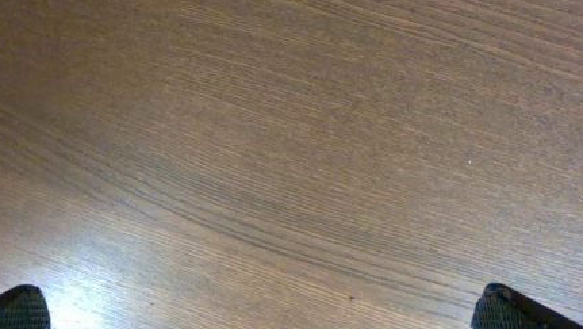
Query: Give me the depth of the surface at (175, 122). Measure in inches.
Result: Around 12.0 in.
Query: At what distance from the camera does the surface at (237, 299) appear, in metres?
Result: Around 0.320 m.
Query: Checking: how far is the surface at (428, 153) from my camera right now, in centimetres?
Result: Around 28.7 cm.
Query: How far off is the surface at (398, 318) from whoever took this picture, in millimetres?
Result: Around 308 mm.
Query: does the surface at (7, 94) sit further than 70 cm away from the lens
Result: Nope.
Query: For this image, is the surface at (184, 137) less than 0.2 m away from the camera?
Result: Nope.
